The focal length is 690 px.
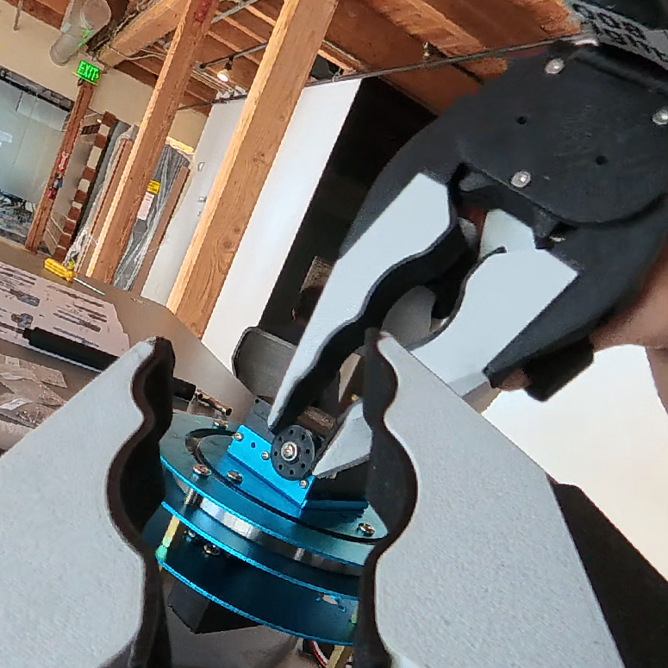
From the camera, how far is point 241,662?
264mm

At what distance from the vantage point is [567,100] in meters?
0.24

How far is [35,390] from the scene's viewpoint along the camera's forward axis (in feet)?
1.55

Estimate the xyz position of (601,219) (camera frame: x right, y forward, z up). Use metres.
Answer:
(0.077, 0.219, 0.032)

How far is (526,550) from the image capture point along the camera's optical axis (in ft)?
0.27

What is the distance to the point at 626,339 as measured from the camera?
247mm

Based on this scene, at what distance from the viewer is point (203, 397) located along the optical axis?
661 millimetres

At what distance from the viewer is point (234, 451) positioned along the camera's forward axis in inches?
9.94

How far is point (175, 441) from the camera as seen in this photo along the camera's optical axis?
0.24 metres

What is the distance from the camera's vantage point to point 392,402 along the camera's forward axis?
11.0 cm
